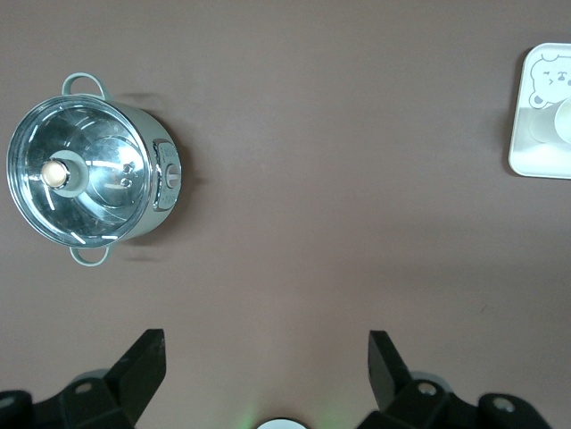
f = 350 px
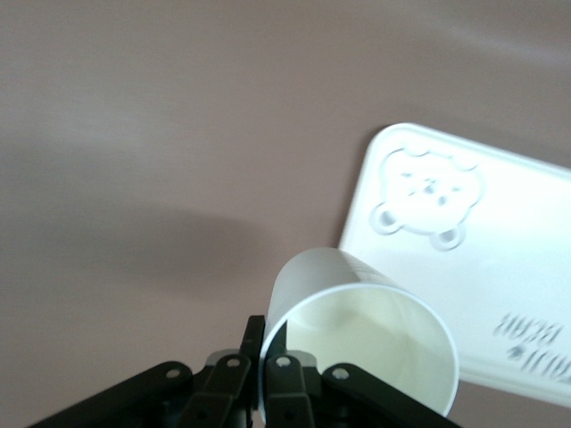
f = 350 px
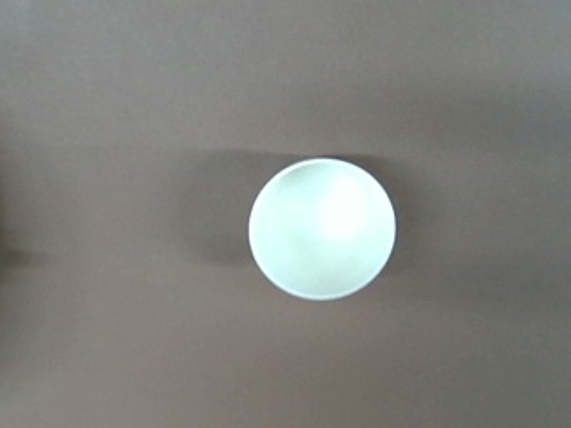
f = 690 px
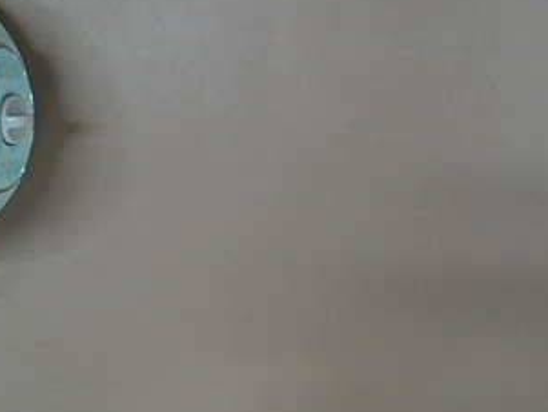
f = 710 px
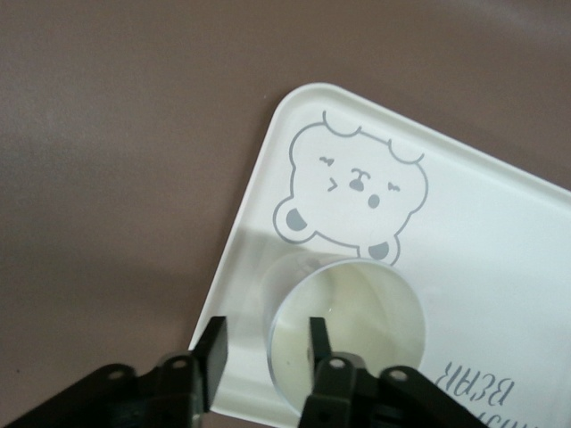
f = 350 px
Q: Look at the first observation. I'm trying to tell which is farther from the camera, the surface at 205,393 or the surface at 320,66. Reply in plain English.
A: When the surface at 205,393 and the surface at 320,66 are compared by camera distance, the farther is the surface at 205,393.
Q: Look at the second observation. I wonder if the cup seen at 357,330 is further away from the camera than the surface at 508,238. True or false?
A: False
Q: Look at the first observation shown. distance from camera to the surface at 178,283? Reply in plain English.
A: The surface at 178,283 has a depth from the camera of 69.8cm.
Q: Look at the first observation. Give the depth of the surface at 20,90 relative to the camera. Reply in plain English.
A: The picture puts the surface at 20,90 at a depth of 66.8cm.
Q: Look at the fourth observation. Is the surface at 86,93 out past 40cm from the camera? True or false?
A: True
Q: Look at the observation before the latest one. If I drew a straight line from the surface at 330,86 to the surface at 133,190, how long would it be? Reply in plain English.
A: Straight-line distance, the surface at 330,86 to the surface at 133,190: 20.3cm.
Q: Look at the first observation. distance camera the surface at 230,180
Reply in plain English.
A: As far as I can tell, the surface at 230,180 is 66.0cm from the camera.
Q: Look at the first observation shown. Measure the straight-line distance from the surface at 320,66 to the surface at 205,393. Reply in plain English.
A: The direct distance between the surface at 320,66 and the surface at 205,393 works out to 69.0cm.
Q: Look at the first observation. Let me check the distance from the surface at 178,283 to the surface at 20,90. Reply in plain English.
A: The surface at 178,283 and the surface at 20,90 are 48.6cm apart.
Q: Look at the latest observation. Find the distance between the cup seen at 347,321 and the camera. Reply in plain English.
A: Relative to the camera, the cup seen at 347,321 sits at a depth of 22.1cm.
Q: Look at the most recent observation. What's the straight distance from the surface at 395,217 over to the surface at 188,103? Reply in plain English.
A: A straight line from the surface at 395,217 to the surface at 188,103 would be 15.5cm long.
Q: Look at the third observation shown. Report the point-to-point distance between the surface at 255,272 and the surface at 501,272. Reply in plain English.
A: The actual distance between the surface at 255,272 and the surface at 501,272 is close to 15.9cm.
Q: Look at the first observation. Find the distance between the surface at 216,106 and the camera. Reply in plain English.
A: The estimated depth of the surface at 216,106 from the camera is 64.3cm.
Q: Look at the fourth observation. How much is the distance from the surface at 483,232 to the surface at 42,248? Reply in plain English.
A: The surface at 483,232 and the surface at 42,248 are 41.0cm apart.
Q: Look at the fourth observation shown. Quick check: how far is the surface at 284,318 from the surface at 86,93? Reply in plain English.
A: The segment joining the surface at 284,318 and the surface at 86,93 has a length of 27.5cm.
